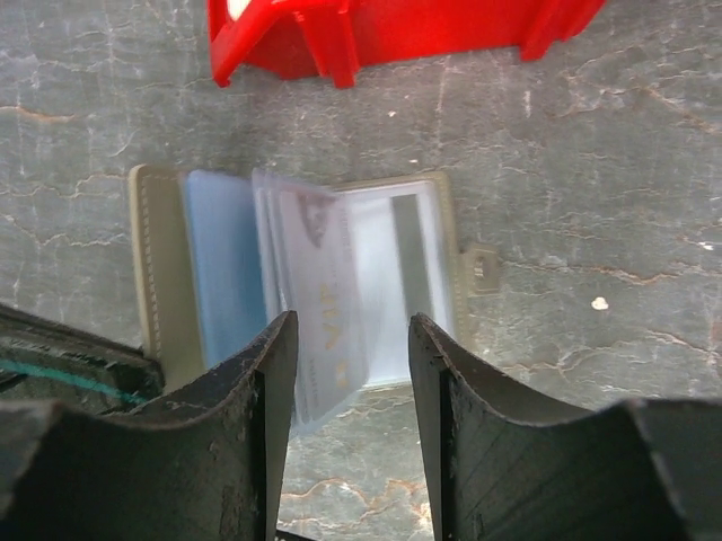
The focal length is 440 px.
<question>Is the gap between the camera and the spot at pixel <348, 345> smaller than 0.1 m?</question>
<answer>no</answer>
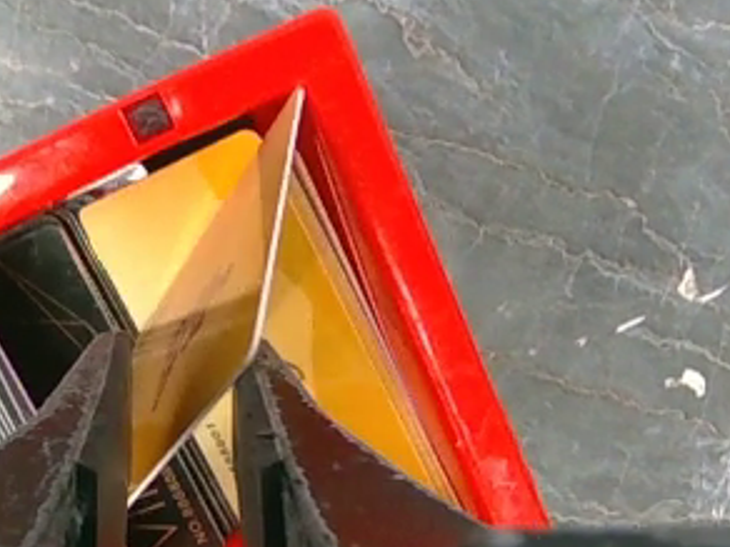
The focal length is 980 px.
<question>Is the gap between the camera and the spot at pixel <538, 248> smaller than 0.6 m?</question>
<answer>yes</answer>
